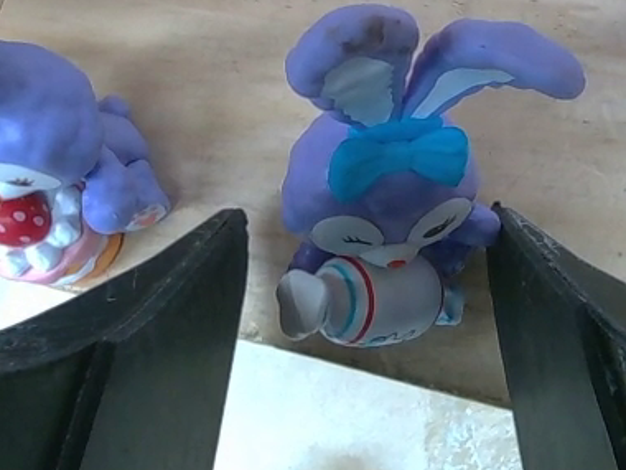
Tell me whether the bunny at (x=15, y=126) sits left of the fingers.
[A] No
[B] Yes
[B]
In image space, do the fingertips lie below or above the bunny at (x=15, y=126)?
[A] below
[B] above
[A]
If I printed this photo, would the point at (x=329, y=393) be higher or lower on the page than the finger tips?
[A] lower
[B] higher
[A]
